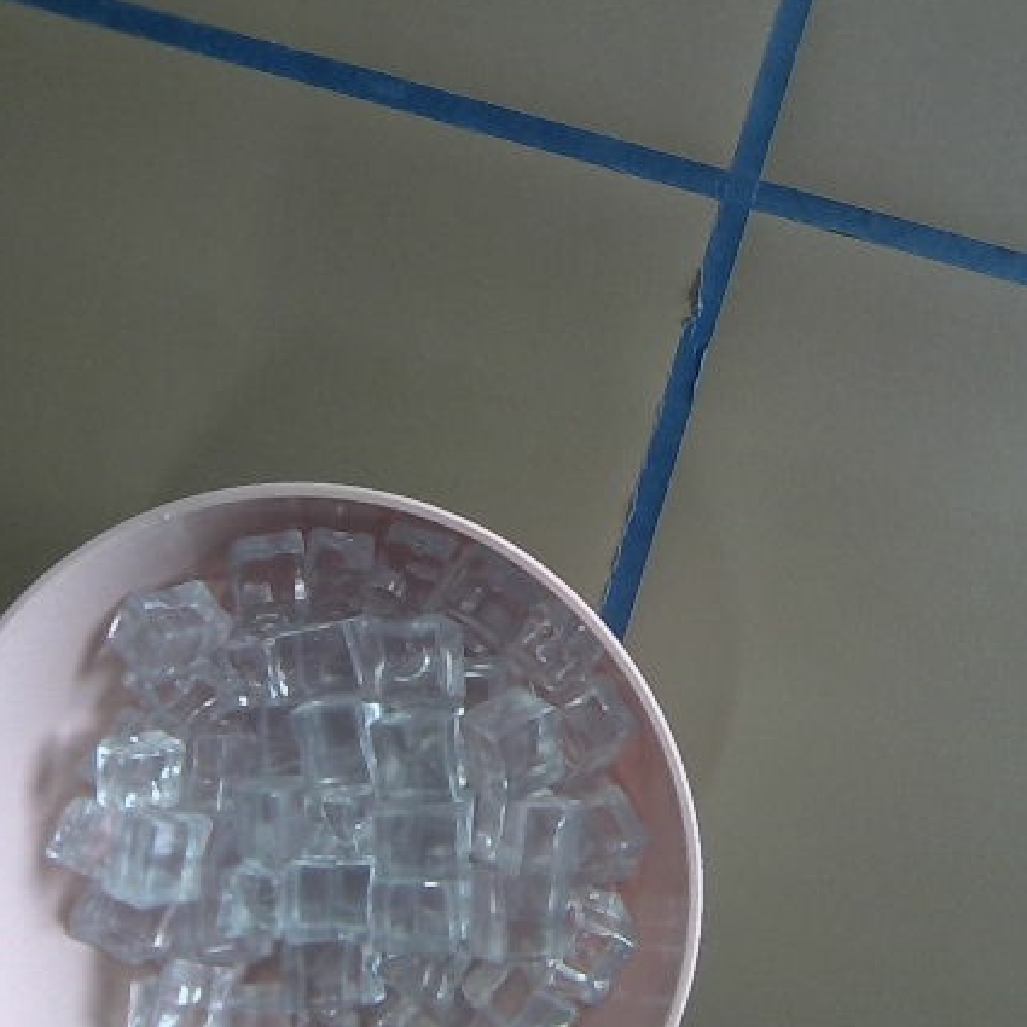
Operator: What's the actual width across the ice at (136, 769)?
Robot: Approximately 0.023 m
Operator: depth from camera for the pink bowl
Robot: Approximately 0.310 m
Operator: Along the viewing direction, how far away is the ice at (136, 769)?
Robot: Approximately 0.318 m
